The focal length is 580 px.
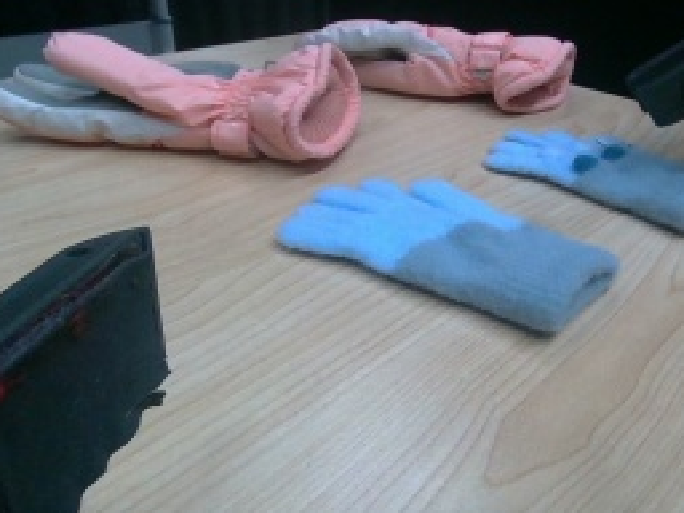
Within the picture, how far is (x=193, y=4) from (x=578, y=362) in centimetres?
227.8

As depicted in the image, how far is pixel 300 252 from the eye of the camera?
249mm

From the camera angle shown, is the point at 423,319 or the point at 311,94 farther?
the point at 311,94

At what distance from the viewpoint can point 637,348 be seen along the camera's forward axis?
19.6 cm

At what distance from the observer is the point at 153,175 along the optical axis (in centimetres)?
31.4

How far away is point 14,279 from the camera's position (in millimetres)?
230

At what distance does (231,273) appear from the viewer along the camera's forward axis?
0.775ft

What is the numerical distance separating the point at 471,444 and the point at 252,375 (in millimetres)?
71

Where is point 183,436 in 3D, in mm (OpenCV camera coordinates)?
(-44, 50, 167)

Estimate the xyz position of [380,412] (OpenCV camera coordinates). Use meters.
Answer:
(0.012, 0.046, 0.173)

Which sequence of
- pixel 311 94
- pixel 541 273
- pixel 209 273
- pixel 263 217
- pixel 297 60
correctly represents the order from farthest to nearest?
pixel 297 60
pixel 311 94
pixel 263 217
pixel 209 273
pixel 541 273

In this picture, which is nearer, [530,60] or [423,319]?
[423,319]

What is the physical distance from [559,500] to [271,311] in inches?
4.50

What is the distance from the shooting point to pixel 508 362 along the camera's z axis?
7.51 inches

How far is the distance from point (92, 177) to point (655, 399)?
279 mm

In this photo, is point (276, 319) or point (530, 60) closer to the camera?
point (276, 319)

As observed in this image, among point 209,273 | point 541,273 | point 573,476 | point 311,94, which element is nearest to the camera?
point 573,476

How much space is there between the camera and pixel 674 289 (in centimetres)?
22.4

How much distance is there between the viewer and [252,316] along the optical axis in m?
0.21

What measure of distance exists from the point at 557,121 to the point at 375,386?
286 mm

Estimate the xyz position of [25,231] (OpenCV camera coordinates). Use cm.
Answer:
(-13.8, -1.1, 26.5)

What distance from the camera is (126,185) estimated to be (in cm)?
30.3

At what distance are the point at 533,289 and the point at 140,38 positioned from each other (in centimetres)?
180.8
